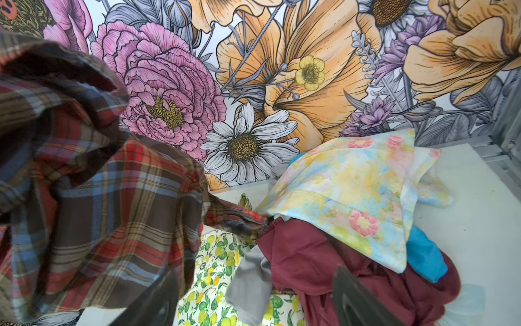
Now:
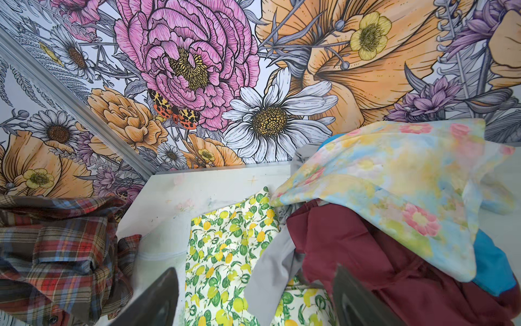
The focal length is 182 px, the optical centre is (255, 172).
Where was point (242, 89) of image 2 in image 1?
[214, 123]
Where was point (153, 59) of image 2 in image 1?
[132, 107]
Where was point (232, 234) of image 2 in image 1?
[218, 257]
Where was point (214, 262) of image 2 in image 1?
[204, 286]
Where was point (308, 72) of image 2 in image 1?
[267, 105]
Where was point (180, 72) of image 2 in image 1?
[158, 115]
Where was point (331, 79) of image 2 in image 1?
[287, 108]
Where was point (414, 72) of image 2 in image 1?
[353, 96]
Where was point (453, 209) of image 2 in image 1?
[391, 211]
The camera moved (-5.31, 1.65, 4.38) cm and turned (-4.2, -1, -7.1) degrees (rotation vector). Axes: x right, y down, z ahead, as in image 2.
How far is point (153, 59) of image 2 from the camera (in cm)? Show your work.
Same point in image 1: (132, 107)
Lens distortion: small, but non-square pixels can throw off triangulation
Depth ≈ 44.4 cm
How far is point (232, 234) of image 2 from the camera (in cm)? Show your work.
Same point in image 1: (218, 257)
Lens distortion: small, but non-square pixels can throw off triangulation
Depth ≈ 43.6 cm
